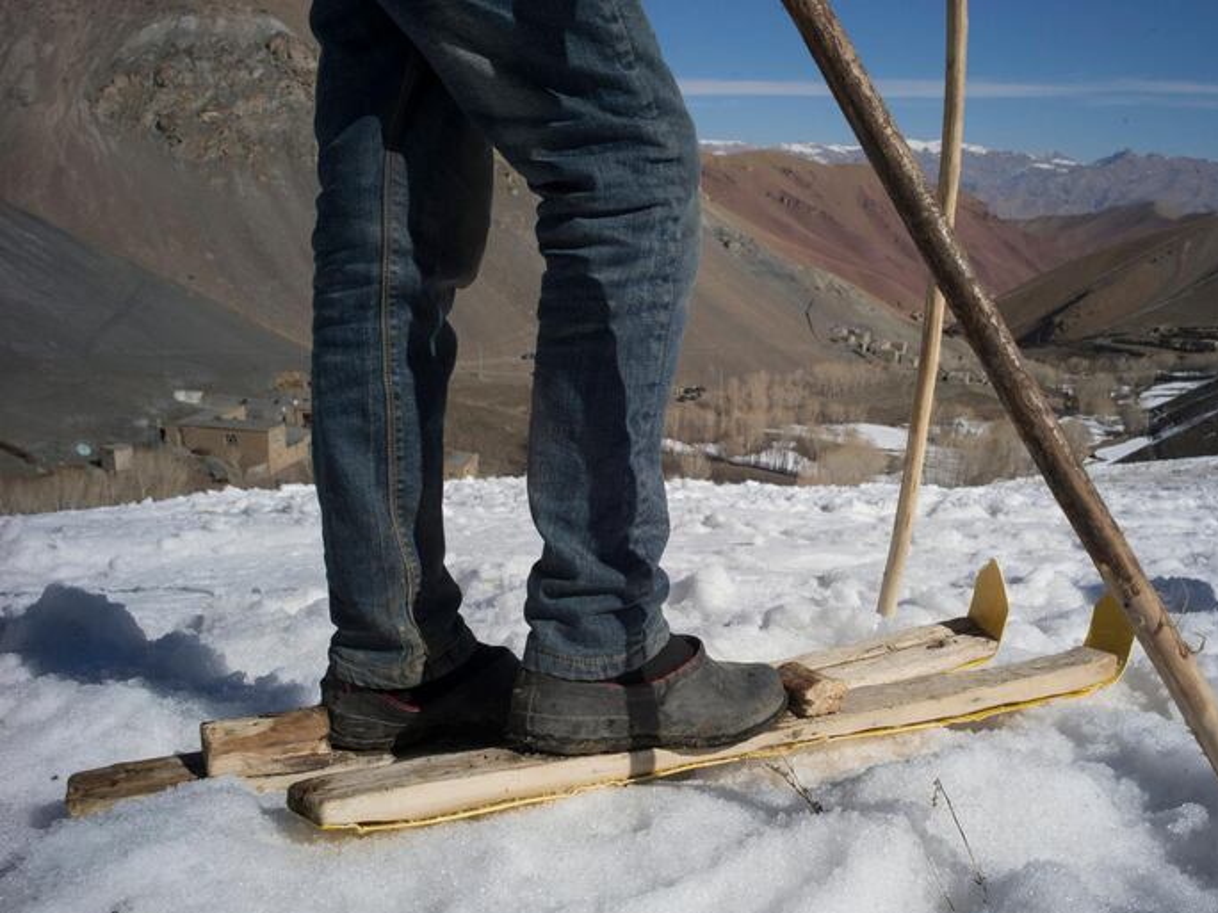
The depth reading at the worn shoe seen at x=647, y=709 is 1.39 m.
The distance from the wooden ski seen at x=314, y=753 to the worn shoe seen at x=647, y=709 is 0.34 m.
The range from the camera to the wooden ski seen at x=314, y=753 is 1.43 m.
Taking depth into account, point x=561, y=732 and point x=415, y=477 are 0.29 m apart.
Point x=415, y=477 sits 1.42 m from the camera.
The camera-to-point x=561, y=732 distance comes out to 1.36 m.
